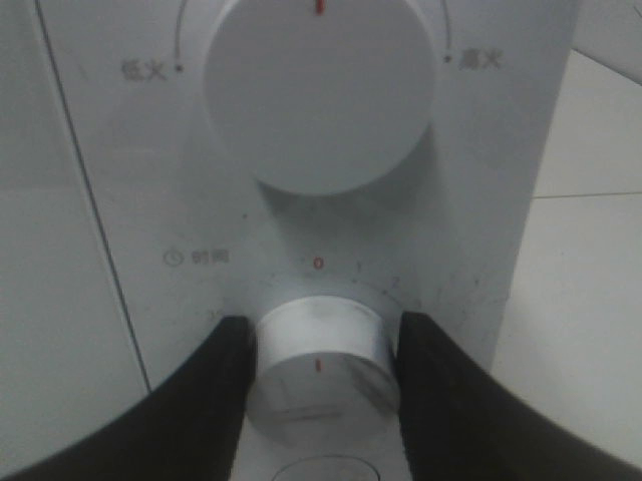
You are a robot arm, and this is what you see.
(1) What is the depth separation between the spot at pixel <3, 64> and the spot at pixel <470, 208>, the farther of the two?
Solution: 2.1 centimeters
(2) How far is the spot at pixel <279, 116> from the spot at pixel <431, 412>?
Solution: 5.9 centimeters
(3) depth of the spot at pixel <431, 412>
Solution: 9.2 centimeters
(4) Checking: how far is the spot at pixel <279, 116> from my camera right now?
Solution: 8.0 centimeters
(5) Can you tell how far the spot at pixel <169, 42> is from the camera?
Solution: 8.9 centimeters
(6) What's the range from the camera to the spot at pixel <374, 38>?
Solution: 7.5 centimeters
